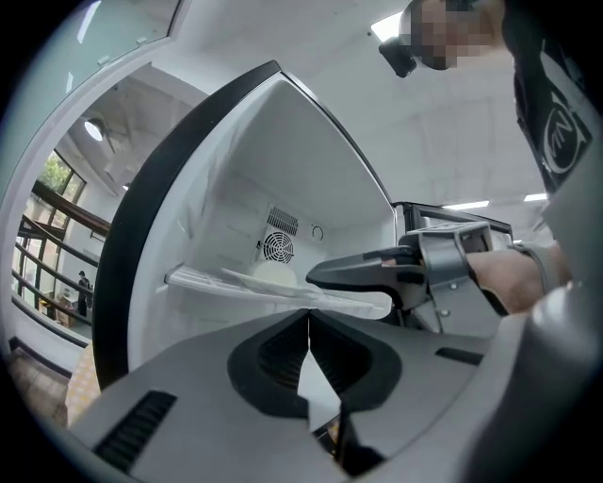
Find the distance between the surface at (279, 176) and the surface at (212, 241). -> Approx. 184 mm
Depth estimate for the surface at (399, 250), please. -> Approx. 114 mm
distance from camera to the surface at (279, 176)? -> Approx. 282 mm
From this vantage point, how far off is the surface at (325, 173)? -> Approx. 254 mm
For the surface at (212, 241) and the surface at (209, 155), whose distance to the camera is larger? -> The surface at (212, 241)
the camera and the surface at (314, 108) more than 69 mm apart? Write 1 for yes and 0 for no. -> 1
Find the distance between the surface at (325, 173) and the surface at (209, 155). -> Approx. 224 mm
